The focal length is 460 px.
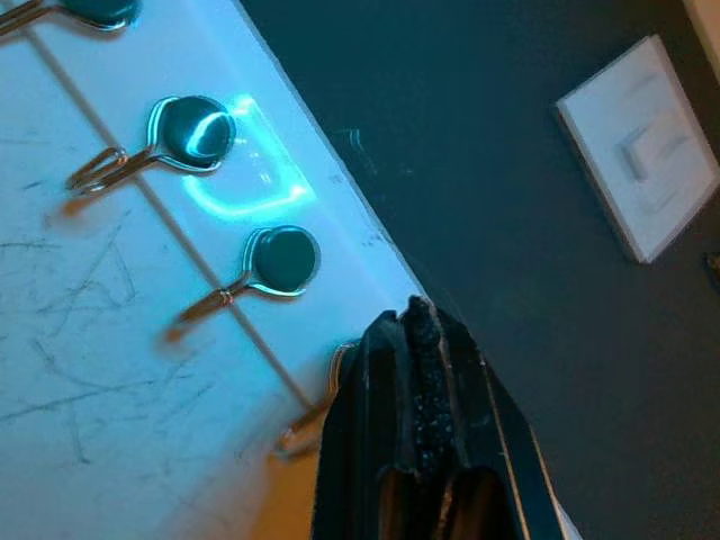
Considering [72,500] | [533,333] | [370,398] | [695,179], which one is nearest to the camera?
[370,398]

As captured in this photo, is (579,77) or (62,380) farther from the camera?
(579,77)

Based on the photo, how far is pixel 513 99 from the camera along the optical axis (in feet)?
0.591

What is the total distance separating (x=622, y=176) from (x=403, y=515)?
0.615ft

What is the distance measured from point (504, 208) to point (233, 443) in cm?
12.4

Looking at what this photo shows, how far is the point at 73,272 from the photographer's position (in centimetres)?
11.4

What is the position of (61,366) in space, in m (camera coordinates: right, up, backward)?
(-0.072, -0.025, -0.110)

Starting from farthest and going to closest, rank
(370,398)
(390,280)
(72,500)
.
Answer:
1. (390,280)
2. (72,500)
3. (370,398)

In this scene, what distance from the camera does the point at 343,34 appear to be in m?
0.150

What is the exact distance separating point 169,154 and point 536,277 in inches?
5.38

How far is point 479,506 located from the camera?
0.066 meters

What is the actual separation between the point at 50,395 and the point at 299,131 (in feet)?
0.315

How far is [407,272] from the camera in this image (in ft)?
0.499

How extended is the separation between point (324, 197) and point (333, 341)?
1.73 inches

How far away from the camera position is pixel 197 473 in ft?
0.390

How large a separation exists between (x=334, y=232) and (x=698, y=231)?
7.45 inches

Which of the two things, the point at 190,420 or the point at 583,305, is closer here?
the point at 190,420

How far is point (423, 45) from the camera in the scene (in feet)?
0.536

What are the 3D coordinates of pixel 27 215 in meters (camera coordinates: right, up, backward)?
(-0.081, 0.012, -0.110)

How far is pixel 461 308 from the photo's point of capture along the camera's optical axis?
0.161 meters

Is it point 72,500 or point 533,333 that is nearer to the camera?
point 72,500

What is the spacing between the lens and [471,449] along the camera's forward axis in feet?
0.221

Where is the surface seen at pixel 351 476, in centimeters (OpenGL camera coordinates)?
(-0.1, -3.1, -6.7)
